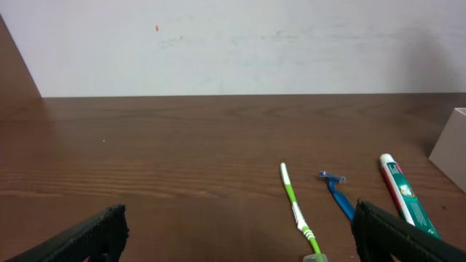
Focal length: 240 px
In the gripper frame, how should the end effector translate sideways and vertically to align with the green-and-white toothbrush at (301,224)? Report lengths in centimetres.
7.8cm right and 14.4cm down
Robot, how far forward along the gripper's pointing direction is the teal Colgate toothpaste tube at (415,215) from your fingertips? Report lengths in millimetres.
approx. 129mm
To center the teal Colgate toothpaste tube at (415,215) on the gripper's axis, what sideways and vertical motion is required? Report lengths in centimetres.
20.9cm right and 13.4cm down
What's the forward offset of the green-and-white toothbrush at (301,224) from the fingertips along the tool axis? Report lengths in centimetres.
approx. 12.6cm
